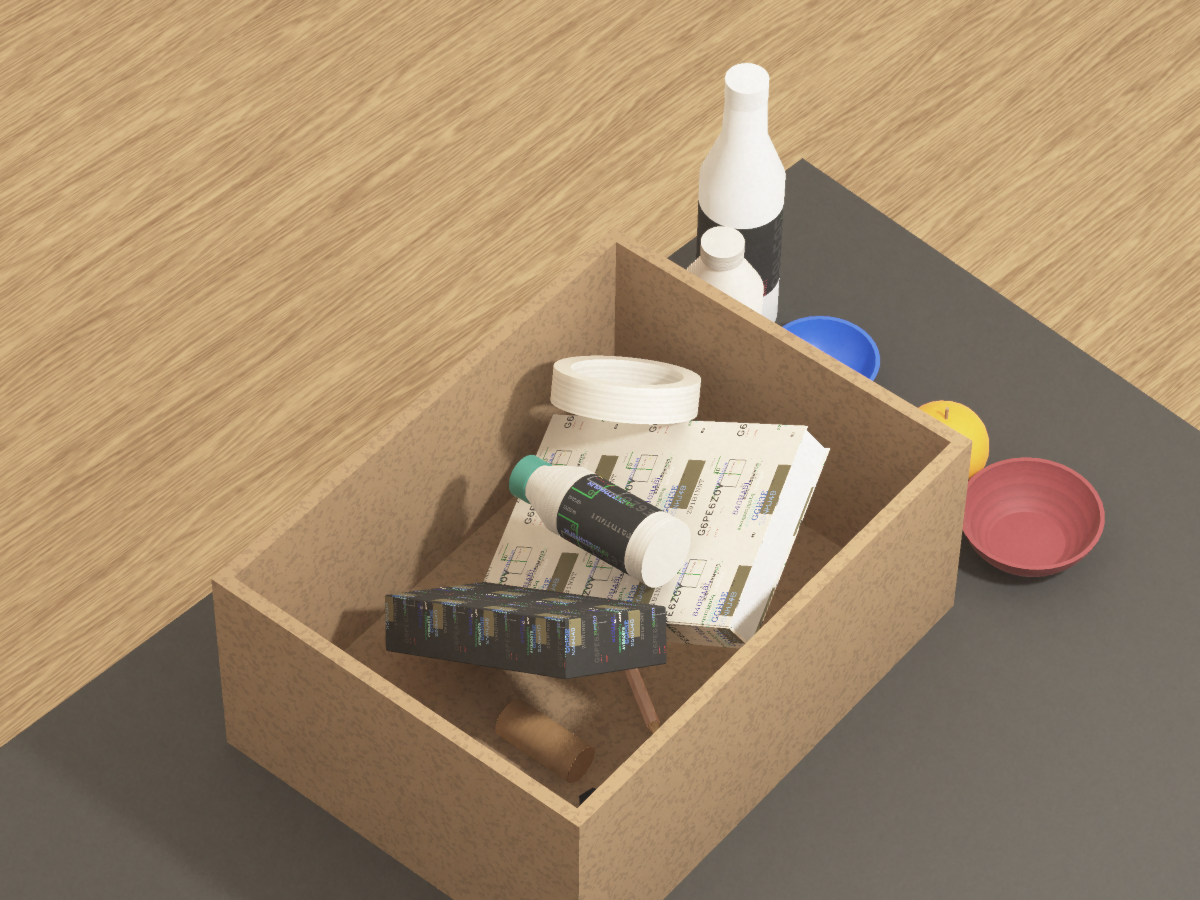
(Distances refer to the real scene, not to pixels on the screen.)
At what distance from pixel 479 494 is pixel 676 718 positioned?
13.56 inches

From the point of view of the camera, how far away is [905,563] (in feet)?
8.93

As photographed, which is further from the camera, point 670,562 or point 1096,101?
point 1096,101

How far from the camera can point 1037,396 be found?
2962 millimetres

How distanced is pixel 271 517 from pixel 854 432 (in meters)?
1.38

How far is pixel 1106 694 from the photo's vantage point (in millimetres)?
2788

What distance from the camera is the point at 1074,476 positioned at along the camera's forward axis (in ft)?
9.42

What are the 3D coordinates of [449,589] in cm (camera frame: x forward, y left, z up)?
(276.4, 9.9, -9.2)

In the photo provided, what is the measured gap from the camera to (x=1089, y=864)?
2.70 metres

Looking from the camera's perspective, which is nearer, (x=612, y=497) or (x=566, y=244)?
(x=612, y=497)

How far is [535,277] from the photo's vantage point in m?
4.27

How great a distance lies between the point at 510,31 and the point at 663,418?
1.81m

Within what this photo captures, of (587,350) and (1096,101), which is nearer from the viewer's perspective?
(587,350)

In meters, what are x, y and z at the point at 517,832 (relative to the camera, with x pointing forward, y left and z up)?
(2.561, 0.051, -0.234)

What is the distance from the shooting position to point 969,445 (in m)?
2.71

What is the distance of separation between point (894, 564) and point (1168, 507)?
0.916 ft

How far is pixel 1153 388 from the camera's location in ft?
13.71
